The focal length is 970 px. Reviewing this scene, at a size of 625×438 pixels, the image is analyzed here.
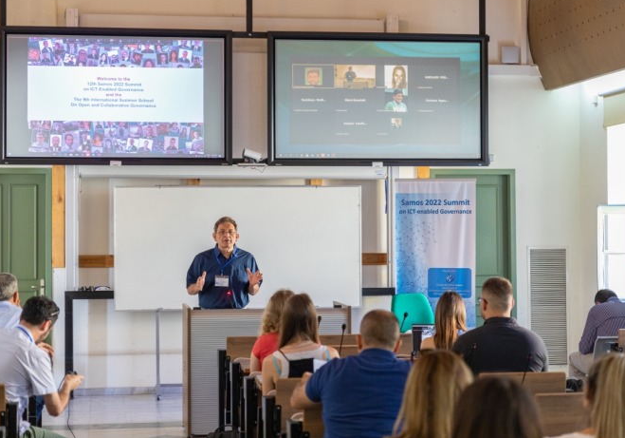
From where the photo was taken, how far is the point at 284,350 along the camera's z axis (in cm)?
460

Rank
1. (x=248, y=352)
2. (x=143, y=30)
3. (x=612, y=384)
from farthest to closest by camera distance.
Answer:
(x=143, y=30), (x=248, y=352), (x=612, y=384)

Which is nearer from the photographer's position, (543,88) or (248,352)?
(248,352)

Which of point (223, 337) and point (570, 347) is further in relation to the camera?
point (570, 347)

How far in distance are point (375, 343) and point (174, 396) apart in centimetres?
613

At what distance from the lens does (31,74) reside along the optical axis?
8.86 metres

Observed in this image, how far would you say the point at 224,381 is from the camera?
6.69 meters

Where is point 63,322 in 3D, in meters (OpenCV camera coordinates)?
(-2.43, 1.01, 9.42)

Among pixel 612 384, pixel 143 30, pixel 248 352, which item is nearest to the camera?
pixel 612 384

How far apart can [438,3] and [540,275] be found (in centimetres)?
306

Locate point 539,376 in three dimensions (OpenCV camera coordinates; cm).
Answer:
(99, 69, 421)

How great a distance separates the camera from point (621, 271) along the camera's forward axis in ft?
32.7

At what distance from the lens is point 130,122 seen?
903cm

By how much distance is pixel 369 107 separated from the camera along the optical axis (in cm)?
937

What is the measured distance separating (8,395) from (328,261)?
5.40 meters

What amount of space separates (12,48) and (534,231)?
18.3ft

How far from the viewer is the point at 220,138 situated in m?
9.10

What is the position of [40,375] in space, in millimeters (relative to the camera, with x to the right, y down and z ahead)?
(-1257, 722, 4463)

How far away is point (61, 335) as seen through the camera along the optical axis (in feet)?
31.0

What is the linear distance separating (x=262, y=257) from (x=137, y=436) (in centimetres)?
277

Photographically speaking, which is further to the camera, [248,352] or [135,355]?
[135,355]

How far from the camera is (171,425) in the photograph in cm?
774

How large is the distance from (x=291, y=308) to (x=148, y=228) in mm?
4916
